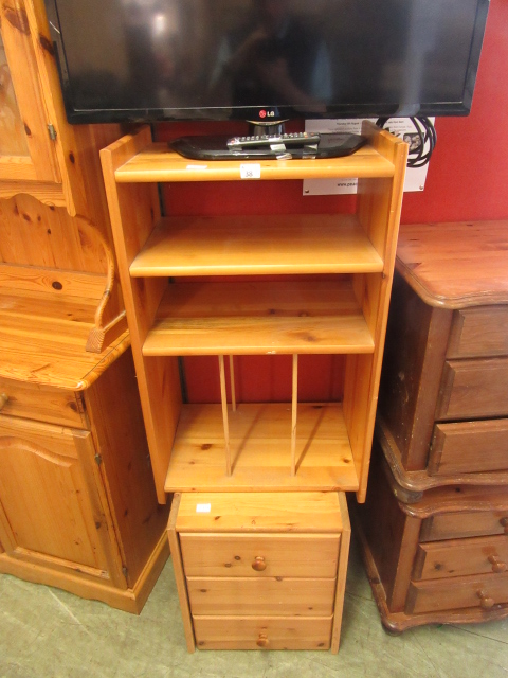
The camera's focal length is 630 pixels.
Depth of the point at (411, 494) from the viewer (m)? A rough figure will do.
1.45 m

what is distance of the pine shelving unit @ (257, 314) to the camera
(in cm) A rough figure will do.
148 cm

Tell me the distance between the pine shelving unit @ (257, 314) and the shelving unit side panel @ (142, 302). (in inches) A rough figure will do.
11 in

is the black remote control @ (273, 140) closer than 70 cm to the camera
no

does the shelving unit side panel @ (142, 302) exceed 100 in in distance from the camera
no

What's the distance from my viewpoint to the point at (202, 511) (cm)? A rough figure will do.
151 cm

